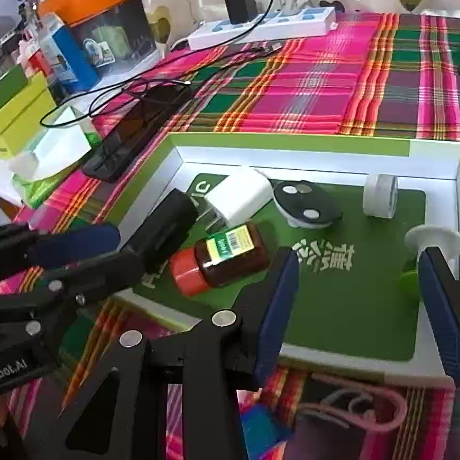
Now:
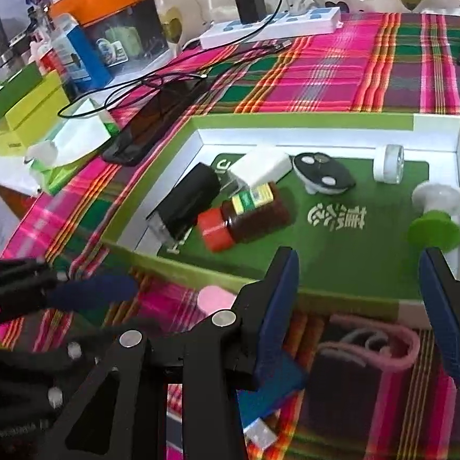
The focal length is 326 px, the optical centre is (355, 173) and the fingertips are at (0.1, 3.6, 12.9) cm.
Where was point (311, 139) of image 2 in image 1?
[296, 161]
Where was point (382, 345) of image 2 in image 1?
[366, 408]
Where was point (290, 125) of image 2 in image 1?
[274, 146]
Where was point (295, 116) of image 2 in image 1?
[279, 136]
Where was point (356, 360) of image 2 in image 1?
[338, 422]
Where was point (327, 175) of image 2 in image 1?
[310, 207]
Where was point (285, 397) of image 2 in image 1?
[266, 452]
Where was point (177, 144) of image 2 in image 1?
[155, 162]
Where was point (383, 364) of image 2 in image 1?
[367, 426]
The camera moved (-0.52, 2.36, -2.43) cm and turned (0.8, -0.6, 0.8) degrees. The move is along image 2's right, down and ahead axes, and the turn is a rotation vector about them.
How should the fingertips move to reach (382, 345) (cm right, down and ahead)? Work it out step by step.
Match in image 1: (366, 408)
Lens distortion: too large to triangulate
Estimated depth ≈ 14.0 cm
Right of the camera ≈ 1.3 cm
Down from the camera ≈ 8.2 cm
Offset = (right, down, depth) − fingertips = (1.3, 8.2, 14.0) − (0.1, 3.6, 12.9) = (1.2, 4.6, 1.1) cm
Would closing now pinch that exact spot? no
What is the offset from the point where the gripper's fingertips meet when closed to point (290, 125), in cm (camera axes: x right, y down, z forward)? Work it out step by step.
Match in image 1: (274, 146)
Lens distortion: small
Without the rotation = (274, 146) rotated by (-0.8, 0.6, -0.8) degrees = (277, 152)
Parallax in y = 152 − 125 = 27 px
Pixels from centre = 152 − 173 = -21 px
Depth = (focal length × move down − pixels from centre × move ahead) ÷ parallax = (326 × 2.36 − (-21) × (-2.43)) ÷ 27 = (769.36 − 51.03) ÷ 27 = 718.33 ÷ 27 = 26.6 cm
Right of the camera = (x − centre x) × depth ÷ focal length = (290 − 355) × 26.6 ÷ 326 = -5.3 cm
Down from the camera = (y − centre y) × depth ÷ focal length = (125 − 173) × 26.6 ÷ 326 = -3.9 cm
Offset = (right, down, depth) − fingertips = (-5.3, -3.9, 26.6) − (0.1, 3.6, 12.9) = (-5.4, -7.5, 13.7) cm
Would closing now pinch that exact spot? no
